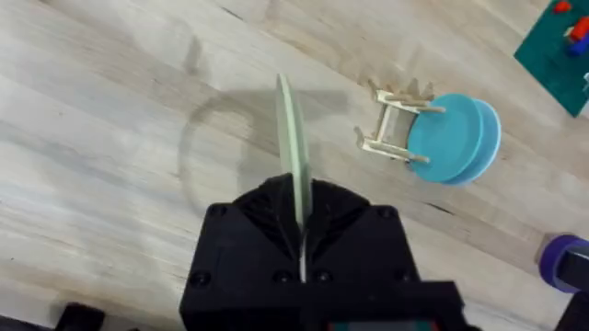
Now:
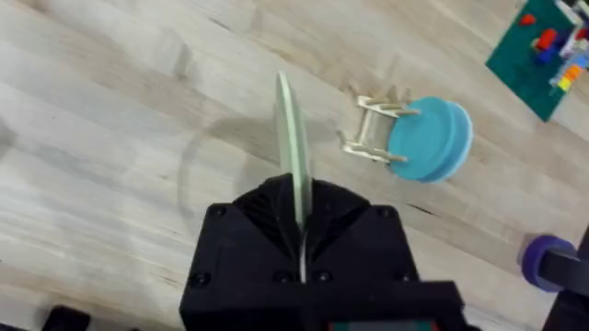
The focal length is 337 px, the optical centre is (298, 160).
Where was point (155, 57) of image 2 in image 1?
[165, 50]
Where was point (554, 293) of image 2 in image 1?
[570, 294]
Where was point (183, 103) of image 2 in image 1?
[194, 98]
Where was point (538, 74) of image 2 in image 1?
[570, 66]
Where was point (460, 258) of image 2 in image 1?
[477, 258]
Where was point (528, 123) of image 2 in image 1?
[556, 119]
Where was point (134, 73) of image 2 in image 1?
[143, 66]
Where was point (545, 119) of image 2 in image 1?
[574, 115]
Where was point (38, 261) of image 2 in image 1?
[50, 259]
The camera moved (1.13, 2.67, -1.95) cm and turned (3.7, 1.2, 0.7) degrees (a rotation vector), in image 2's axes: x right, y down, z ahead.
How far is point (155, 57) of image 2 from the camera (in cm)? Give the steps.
In image 1: (165, 50)
Lens distortion: small
Corrected for the turn = (165, 50) rotated by (-3.7, -1.2, -0.7) degrees = (158, 74)
Parallax in y = 74 − 57 = 17 px
Pixels from centre = 74 − 160 = -86 px
Depth = (focal length × move down − pixels from centre × move ahead) ÷ parallax = (337 × 2.67 − (-86) × (-1.95)) ÷ 17 = (899.79 − 167.7) ÷ 17 = 732.09 ÷ 17 = 43.1 cm
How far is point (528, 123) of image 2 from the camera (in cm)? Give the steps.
In image 1: (556, 119)
Lens distortion: small
Corrected for the turn = (556, 119) rotated by (-3.7, -1.2, -0.7) degrees = (543, 138)
Parallax in x = 543 − 528 = 15 px
Pixels from centre = 543 − 298 = 245 px
Depth = (focal length × move right − pixels from centre × move ahead) ÷ parallax = (337 × 1.13 − 245 × (-1.95)) ÷ 15 = (380.81 − (-477.75)) ÷ 15 = 858.56 ÷ 15 = 57.2 cm
